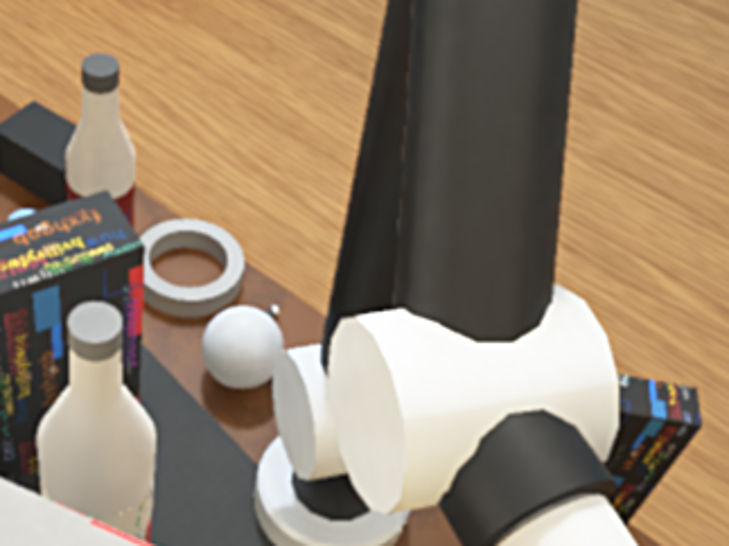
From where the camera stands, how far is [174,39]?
2.392m

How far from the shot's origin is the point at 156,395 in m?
0.925

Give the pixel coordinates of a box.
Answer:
(14, 316)

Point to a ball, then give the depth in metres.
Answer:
(242, 348), 0.902 metres

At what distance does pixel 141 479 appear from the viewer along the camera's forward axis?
2.173ft

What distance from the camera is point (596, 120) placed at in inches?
95.50
